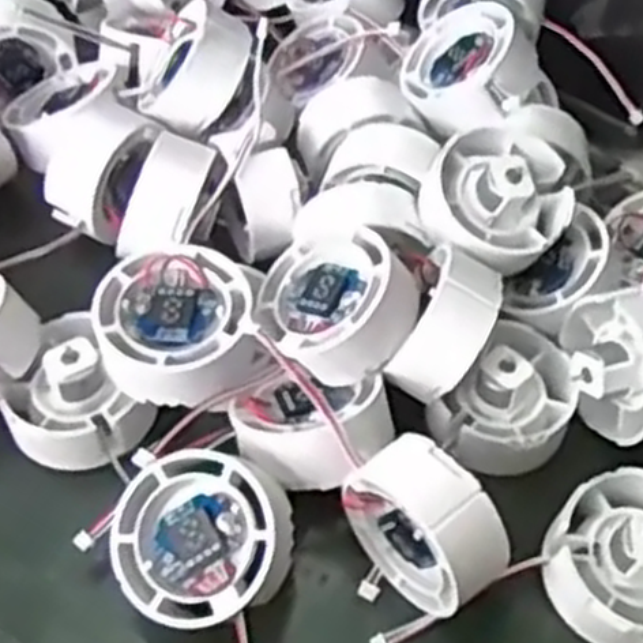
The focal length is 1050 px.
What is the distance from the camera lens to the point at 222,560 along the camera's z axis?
0.333 m

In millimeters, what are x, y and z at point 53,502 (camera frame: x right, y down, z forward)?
(-95, 64, 378)

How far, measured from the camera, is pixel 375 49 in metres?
0.485

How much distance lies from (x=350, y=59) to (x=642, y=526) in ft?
0.799

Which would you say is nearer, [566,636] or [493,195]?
[566,636]

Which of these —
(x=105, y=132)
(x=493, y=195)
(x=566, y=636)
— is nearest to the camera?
(x=566, y=636)

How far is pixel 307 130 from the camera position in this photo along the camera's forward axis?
17.37 inches

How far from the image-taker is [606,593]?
0.330 metres

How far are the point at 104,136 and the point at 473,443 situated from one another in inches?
7.57

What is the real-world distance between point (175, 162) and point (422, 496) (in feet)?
0.551

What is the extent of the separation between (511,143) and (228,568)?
194mm

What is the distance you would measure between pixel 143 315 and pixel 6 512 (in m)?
0.085

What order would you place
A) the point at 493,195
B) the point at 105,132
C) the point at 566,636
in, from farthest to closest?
the point at 105,132, the point at 493,195, the point at 566,636

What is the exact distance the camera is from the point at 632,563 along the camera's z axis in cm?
32.7

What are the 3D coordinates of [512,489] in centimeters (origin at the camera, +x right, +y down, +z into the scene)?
(7.0, 6.1, 38.2)

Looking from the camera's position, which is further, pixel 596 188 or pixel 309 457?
pixel 596 188

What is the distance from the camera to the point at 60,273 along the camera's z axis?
0.436m

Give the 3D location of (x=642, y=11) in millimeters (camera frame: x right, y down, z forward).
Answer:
(136, -131, 432)

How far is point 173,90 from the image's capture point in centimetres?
43.1

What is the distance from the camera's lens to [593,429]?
0.389 m

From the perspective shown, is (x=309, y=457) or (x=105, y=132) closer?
(x=309, y=457)

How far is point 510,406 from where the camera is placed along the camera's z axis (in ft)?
1.253

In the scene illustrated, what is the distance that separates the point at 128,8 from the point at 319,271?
20.4 centimetres
